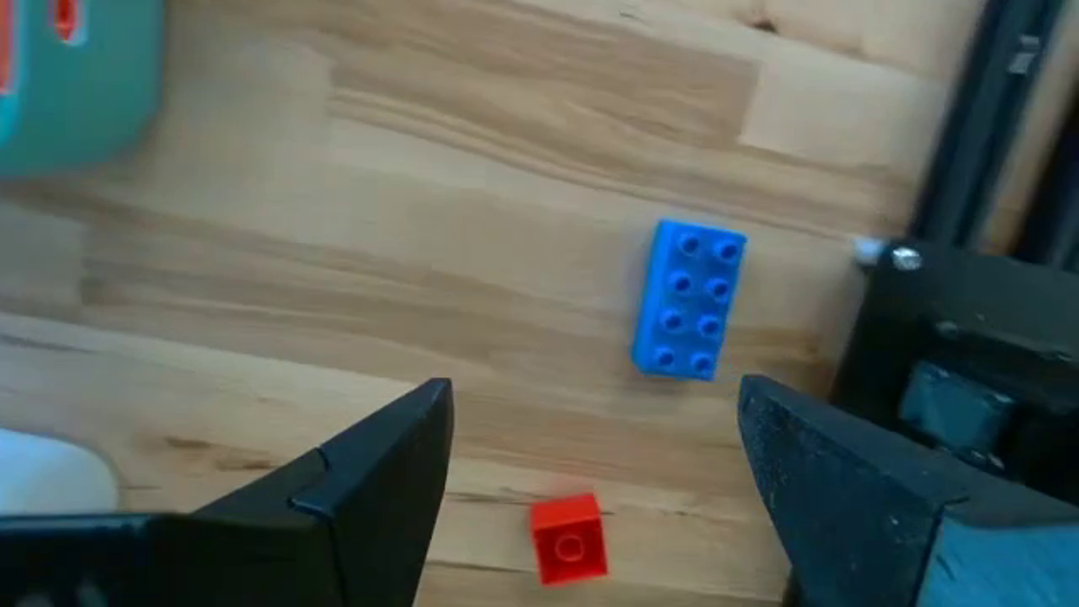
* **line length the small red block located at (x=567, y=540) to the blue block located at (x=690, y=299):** 12 cm
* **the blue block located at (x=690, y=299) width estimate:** 4 cm
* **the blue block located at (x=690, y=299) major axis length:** 6 cm
